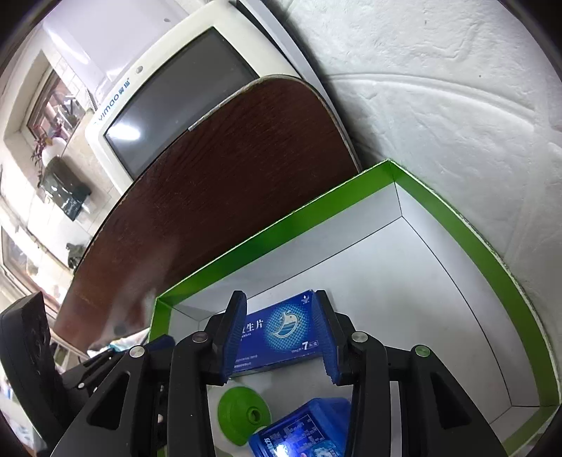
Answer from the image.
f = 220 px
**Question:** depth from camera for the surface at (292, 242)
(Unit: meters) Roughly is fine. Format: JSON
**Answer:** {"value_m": 0.19}

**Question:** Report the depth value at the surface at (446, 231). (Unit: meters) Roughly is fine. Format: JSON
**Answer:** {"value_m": 0.11}

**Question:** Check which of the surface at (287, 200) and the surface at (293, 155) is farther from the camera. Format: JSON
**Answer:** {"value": "surface at (287, 200)"}

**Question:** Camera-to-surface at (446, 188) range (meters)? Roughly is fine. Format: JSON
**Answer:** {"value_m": 0.09}

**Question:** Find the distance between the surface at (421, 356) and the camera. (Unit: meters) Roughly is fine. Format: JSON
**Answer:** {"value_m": 0.06}

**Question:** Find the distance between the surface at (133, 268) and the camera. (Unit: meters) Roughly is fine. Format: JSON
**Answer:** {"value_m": 0.20}

